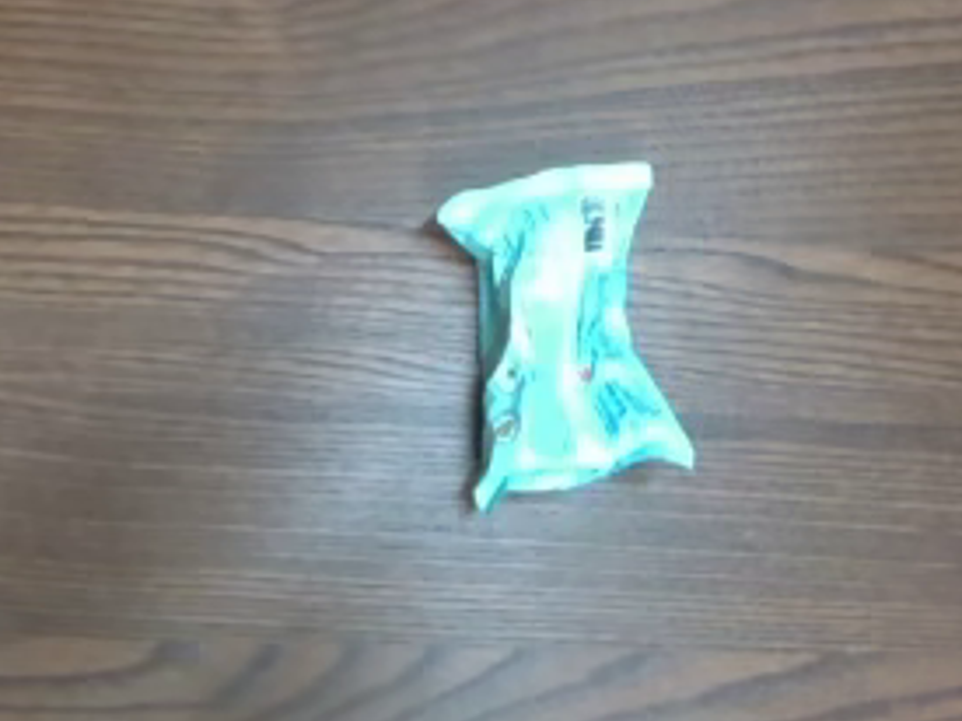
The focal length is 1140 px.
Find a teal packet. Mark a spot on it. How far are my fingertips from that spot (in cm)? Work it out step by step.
Where the fingertips would meet: pixel (421, 671), depth ≈ 9.5 cm
Teal packet: pixel (582, 421), depth ≈ 42.4 cm
Ahead = object depth - fingertip depth = 42.4 - 9.5 = 32.9 cm
Right of the fingertips ≈ 5.7 cm
Down from the fingertips ≈ 2.3 cm
Straight-line distance = √(ahead² + right² + down²) = √(32.9² + 5.7² + 2.3²) = 33.5 cm
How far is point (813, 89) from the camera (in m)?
0.488
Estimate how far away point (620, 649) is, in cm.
43.2
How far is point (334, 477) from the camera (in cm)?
43.4
